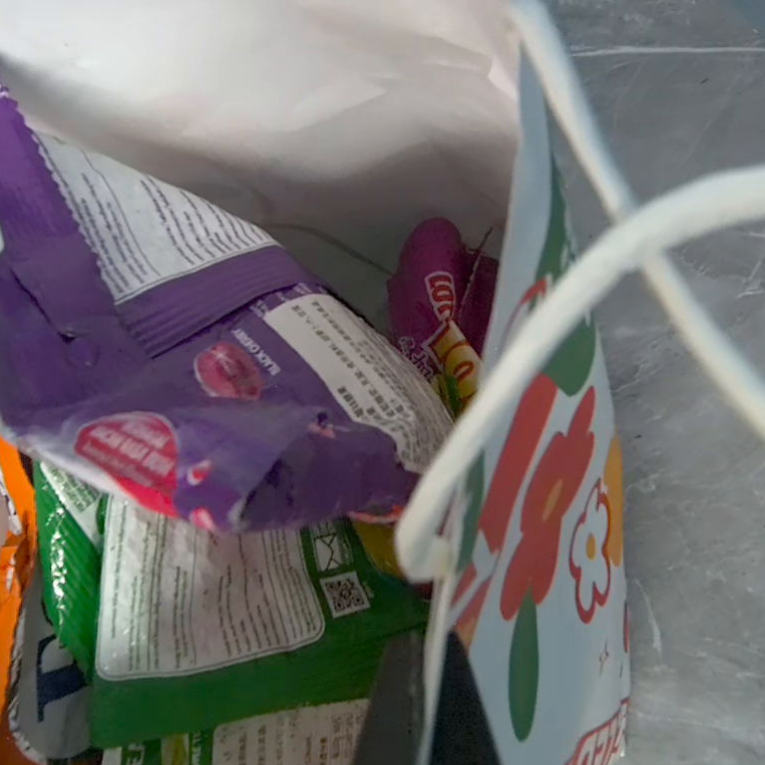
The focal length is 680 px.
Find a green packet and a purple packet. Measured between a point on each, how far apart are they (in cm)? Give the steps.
Green packet: pixel (216, 628), depth ≈ 17.1 cm
Purple packet: pixel (161, 357), depth ≈ 13.8 cm
Gap in the image plane ≈ 6.8 cm
Depth gap = 17.1 − 13.8 = 3.3 cm
Straight-line distance = √(gap in the image plane² + depth gap²) = √(6.8² + 3.3²) = 7.6 cm
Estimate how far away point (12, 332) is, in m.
0.128
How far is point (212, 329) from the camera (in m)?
0.146
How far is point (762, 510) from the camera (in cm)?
28.9
